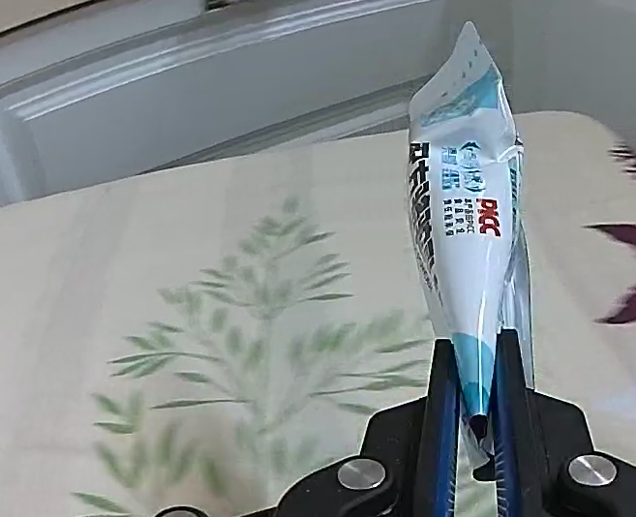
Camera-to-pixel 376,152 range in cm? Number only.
42.8

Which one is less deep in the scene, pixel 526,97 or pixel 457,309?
pixel 457,309

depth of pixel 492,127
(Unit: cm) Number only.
15.4

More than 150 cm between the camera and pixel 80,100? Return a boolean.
False

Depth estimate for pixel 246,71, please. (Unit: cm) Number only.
70.2

